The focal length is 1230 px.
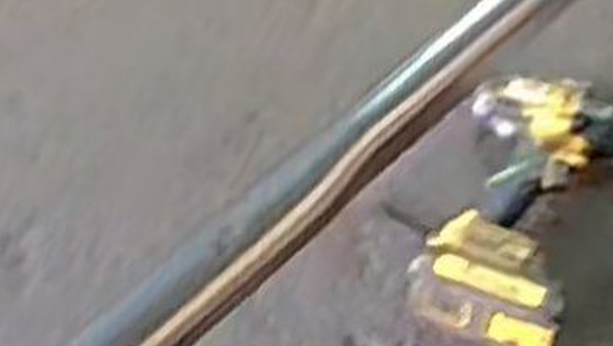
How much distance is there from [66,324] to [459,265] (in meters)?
0.335

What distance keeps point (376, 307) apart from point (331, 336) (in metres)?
0.048

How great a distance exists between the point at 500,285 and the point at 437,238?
0.078 meters

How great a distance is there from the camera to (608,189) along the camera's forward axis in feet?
3.417

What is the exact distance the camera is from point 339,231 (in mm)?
1044

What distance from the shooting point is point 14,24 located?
119.7 centimetres

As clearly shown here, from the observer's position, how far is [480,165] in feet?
3.586

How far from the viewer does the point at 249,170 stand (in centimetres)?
109.3

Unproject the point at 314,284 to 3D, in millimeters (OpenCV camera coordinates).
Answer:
(7, 90, 1010)

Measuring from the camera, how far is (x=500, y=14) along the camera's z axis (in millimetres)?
347

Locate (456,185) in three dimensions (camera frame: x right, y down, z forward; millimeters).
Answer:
(132, 11, 1076)

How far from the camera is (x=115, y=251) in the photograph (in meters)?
1.064

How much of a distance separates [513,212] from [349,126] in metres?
0.700

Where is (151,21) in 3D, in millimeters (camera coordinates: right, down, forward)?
(-144, -142, 1165)

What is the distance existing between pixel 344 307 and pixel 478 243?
0.418 feet

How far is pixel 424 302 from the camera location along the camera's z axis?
0.955 meters

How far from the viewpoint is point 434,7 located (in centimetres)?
116.3
